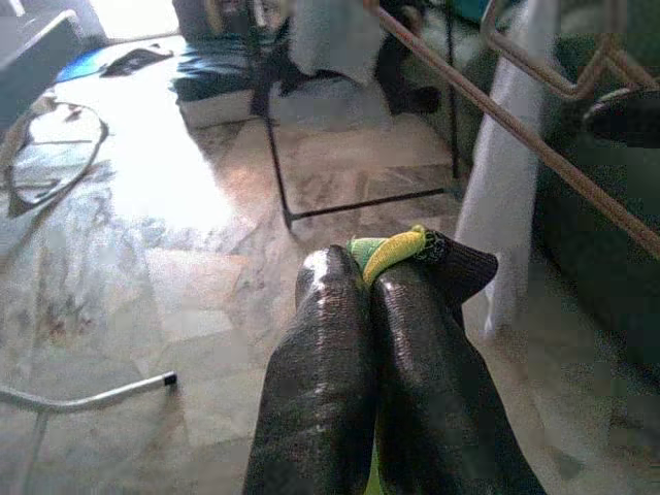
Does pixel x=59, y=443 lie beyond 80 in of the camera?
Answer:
No.
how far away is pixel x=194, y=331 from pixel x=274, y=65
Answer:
66.6 cm.
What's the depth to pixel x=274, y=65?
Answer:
64.6 cm.
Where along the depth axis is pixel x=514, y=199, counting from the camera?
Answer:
69.1 cm.
